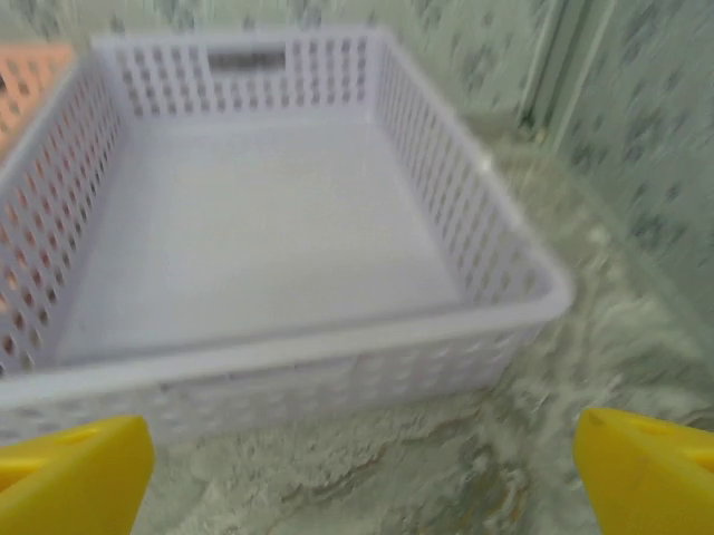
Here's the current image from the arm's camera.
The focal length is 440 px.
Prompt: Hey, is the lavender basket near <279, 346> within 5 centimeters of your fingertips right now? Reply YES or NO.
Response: NO.

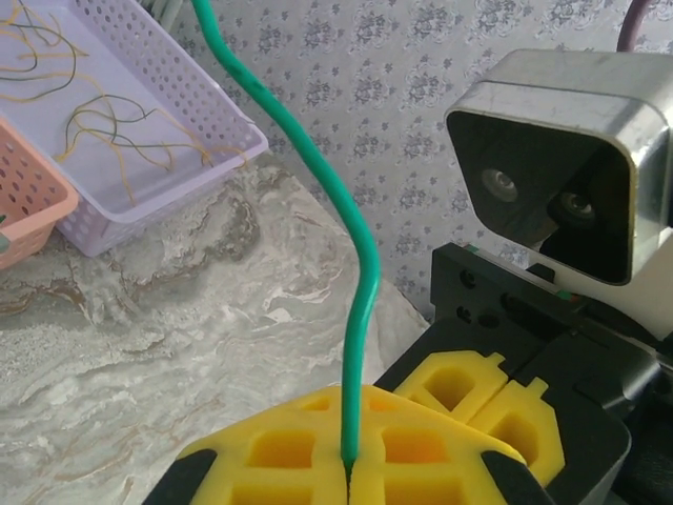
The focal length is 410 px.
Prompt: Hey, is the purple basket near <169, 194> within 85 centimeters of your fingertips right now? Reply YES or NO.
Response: YES.

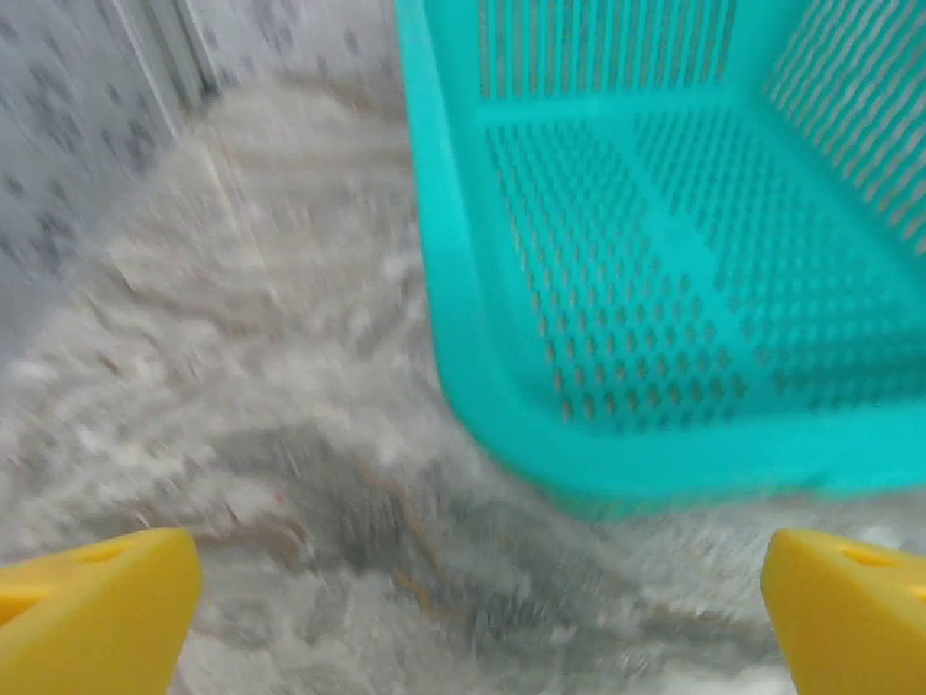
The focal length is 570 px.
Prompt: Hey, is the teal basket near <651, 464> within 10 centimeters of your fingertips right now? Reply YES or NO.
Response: YES.

